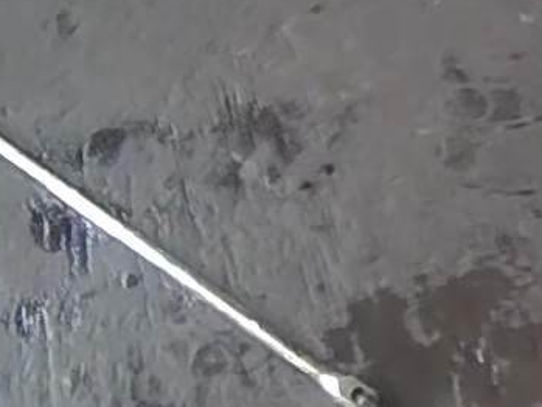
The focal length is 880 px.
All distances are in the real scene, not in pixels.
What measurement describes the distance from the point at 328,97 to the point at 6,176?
32.5cm

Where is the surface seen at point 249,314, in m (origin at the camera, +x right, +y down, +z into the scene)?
(-0.019, 0.096, 0.766)

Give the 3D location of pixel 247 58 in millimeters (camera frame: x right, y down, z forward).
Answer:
(-24, -151, 918)

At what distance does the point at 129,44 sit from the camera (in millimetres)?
934

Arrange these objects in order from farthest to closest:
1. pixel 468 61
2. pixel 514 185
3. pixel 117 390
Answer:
pixel 468 61, pixel 514 185, pixel 117 390

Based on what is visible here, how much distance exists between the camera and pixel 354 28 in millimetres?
940

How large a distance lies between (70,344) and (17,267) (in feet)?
0.31

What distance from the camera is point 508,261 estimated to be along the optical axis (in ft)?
2.61

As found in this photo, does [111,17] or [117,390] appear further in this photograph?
[111,17]

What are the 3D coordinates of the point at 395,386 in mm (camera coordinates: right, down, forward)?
(103, 151, 739)

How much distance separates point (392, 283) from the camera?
788 millimetres

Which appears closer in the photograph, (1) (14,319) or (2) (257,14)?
(1) (14,319)

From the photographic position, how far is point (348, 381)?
2.379 ft

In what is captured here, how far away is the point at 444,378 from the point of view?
0.74 metres

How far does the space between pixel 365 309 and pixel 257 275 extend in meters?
0.10

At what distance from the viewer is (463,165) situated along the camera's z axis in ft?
2.76

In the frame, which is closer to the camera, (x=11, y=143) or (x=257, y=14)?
(x=11, y=143)

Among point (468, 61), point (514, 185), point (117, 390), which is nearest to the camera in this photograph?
point (117, 390)

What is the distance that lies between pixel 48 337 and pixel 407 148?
378mm

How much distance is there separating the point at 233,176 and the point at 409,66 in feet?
0.74

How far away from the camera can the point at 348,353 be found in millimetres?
752

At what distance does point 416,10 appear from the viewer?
957mm

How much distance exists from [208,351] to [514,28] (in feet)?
1.58
